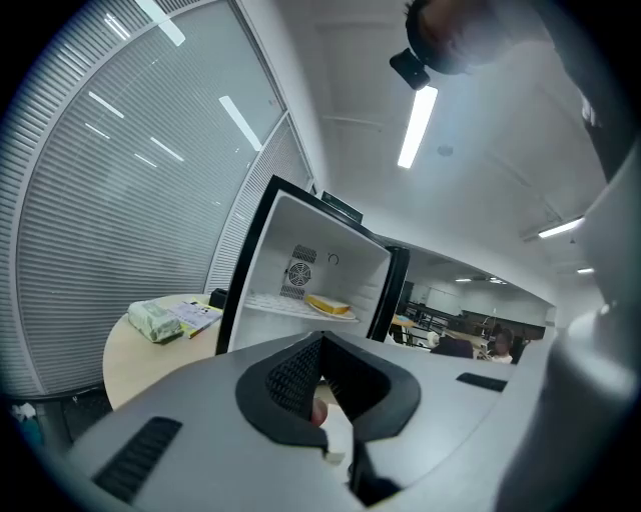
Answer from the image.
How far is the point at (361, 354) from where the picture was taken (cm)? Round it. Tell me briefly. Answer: The depth of the point at (361, 354) is 7 cm.
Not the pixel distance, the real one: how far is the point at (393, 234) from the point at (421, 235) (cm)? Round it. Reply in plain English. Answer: Straight-line distance, the point at (393, 234) to the point at (421, 235): 55 cm.
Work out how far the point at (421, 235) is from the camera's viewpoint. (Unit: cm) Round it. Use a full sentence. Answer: From the lens, the point at (421, 235) is about 255 cm away.
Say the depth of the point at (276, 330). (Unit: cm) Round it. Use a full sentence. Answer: The estimated depth of the point at (276, 330) from the camera is 50 cm.
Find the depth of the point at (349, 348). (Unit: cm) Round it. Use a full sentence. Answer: In this image, the depth of the point at (349, 348) is roughly 8 cm.
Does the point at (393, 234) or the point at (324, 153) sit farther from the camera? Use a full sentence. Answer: In this photo, of the point at (393, 234) and the point at (324, 153), the more distant one is the point at (393, 234).
